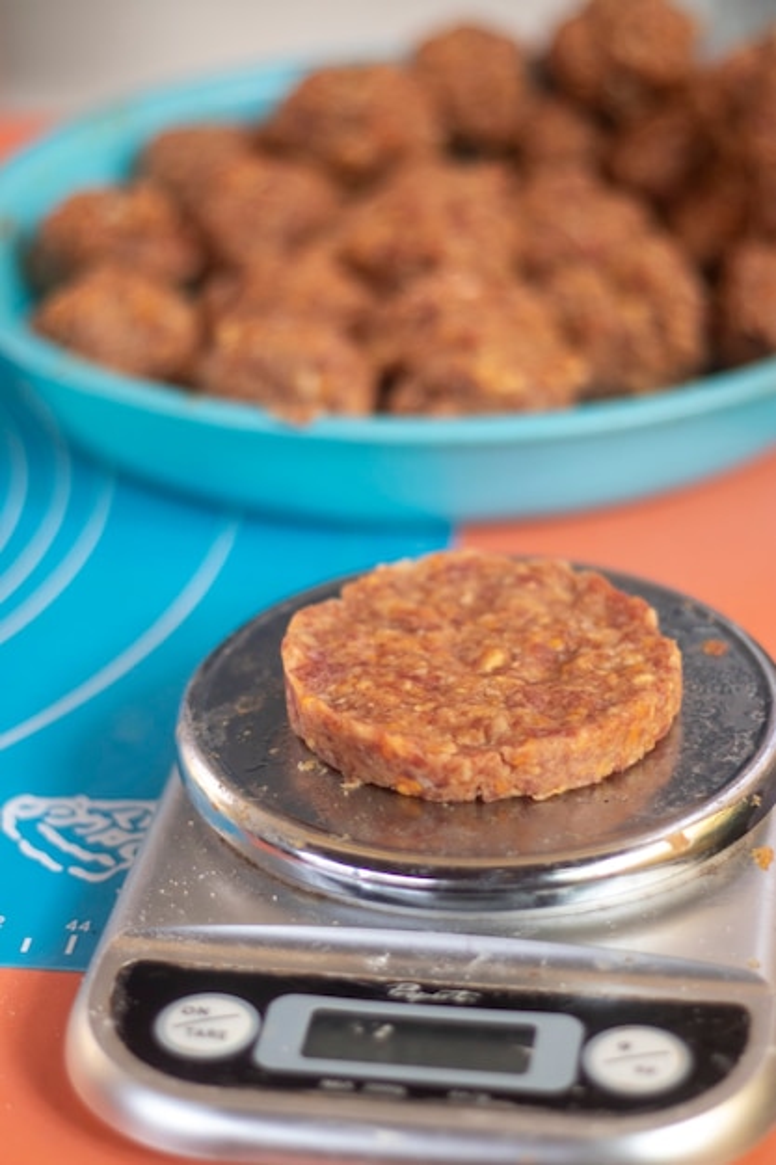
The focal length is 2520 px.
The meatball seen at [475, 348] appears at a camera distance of 27.1 in.
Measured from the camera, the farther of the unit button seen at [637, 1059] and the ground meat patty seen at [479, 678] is the ground meat patty.
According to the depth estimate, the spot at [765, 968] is 18.0 in from the camera.
